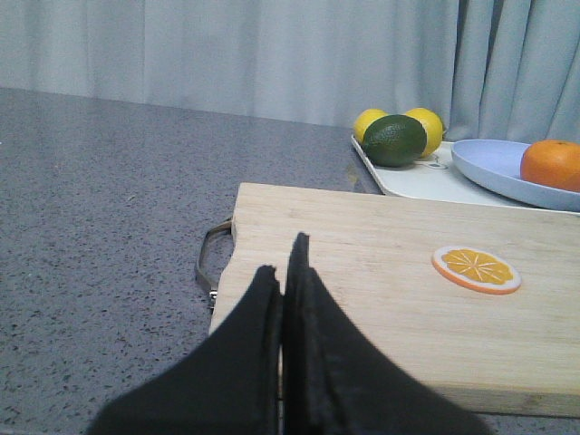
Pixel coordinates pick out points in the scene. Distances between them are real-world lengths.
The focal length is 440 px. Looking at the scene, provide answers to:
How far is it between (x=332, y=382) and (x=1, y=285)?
0.847 ft

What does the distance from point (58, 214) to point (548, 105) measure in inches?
30.45

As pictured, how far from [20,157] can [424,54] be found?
59.6cm

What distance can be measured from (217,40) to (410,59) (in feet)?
1.035

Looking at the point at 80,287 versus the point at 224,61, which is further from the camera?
the point at 224,61

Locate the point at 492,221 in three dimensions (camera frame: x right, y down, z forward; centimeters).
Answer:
(17.9, 2.1, 39.7)

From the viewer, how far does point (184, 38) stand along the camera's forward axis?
2.330 ft

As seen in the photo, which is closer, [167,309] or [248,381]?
[248,381]

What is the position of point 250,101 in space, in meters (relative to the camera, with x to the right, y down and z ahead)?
(-0.068, -0.163, 0.753)

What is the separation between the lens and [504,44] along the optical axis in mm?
731

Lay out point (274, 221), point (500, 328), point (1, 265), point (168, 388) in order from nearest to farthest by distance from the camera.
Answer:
point (168, 388) < point (500, 328) < point (1, 265) < point (274, 221)

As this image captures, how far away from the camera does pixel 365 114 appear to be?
62.4 cm

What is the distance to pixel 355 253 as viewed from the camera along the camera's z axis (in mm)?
310

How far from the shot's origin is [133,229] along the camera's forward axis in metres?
0.337

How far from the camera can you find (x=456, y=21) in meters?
0.696

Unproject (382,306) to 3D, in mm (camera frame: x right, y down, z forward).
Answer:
(53, 63, 255)

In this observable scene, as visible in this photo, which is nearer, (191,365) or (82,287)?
(191,365)

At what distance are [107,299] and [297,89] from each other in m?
0.560

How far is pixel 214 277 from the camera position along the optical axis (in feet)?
0.947

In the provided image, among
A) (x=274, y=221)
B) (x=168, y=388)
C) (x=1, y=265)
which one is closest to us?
(x=168, y=388)

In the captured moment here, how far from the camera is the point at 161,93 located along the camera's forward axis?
74.1 cm

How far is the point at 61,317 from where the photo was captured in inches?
9.36

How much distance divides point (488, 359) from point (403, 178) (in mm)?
325
